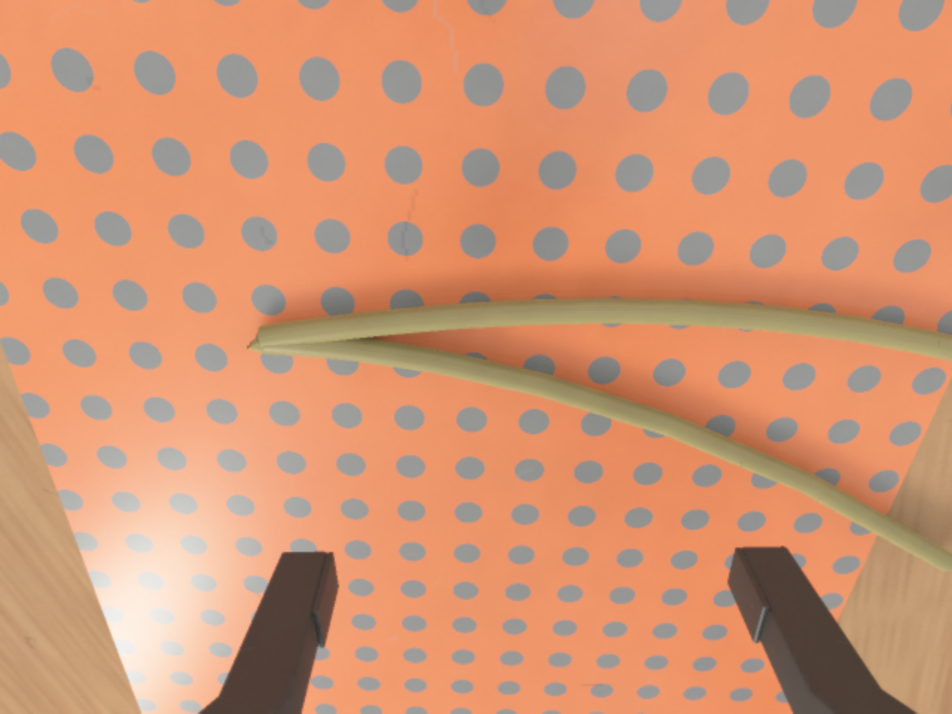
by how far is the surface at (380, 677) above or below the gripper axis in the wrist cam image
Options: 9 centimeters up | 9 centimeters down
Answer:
9 centimeters down
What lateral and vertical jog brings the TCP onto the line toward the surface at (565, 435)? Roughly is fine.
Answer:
1 centimeter to the right and 0 centimeters up
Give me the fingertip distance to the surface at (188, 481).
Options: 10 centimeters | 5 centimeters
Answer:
10 centimeters
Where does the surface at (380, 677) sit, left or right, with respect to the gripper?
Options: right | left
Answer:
left
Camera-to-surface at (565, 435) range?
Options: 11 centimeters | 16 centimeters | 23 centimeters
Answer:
16 centimeters
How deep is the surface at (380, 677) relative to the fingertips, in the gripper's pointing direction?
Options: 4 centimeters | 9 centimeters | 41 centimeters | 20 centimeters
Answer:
4 centimeters
